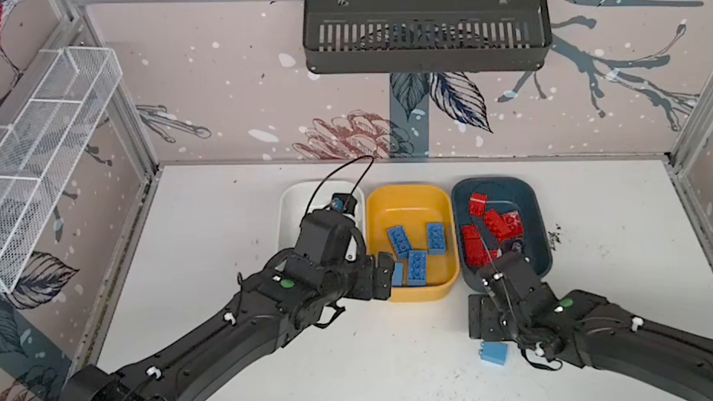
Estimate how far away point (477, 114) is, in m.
1.202
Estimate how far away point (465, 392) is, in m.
0.900
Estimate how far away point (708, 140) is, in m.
1.188
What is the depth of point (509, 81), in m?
1.134
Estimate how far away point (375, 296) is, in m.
0.799
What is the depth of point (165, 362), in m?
0.492
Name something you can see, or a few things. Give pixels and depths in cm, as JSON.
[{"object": "black wire shelf basket", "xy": [384, 31], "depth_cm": 108.1}]
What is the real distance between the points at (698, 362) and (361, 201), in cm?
68.2
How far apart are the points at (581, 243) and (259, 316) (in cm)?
72.4
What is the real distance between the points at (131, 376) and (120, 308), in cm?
60.6
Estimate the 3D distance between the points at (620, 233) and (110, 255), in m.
1.030
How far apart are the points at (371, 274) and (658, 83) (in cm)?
75.4
